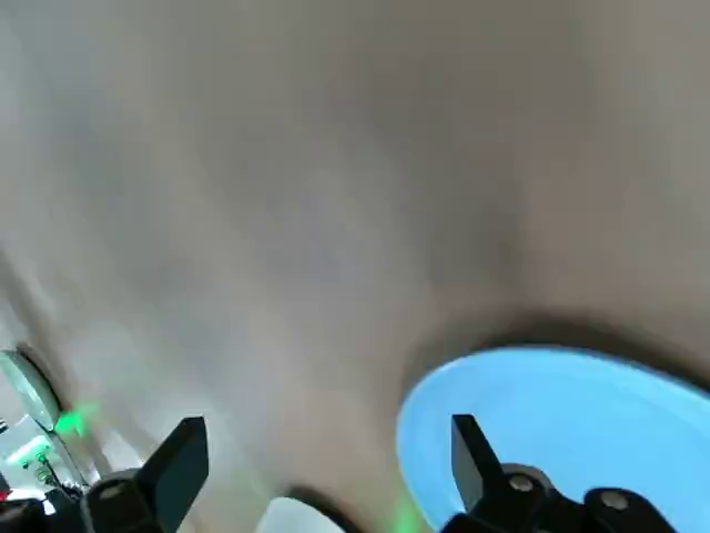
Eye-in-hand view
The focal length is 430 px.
(1) Depth of the blue IKEA plate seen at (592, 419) from the viewer? (Unit: millimetres) Roughly is fine. Digits only.
Solution: 201
(2) What left/right and up/down correction puts the blue IKEA plate dead ahead of the jaws? (Unit: millimetres) Roughly is fine. Digits only. Positive means right and down.
Solution: 120, 22
